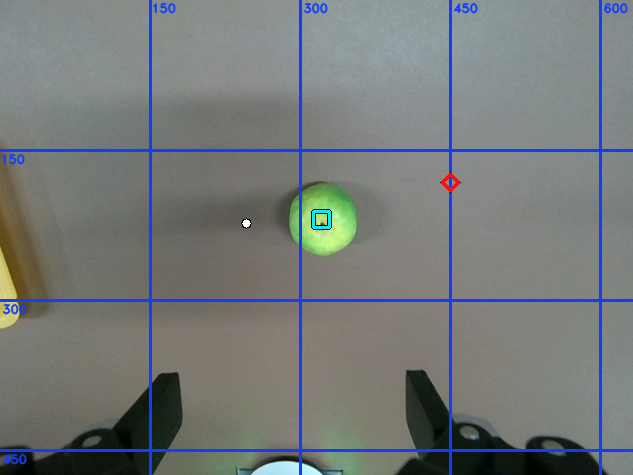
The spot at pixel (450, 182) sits 18.0 inches from the camera.
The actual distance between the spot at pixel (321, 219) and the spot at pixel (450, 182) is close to 6.6 inches.
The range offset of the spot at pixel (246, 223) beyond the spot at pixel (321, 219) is 2.9 inches.
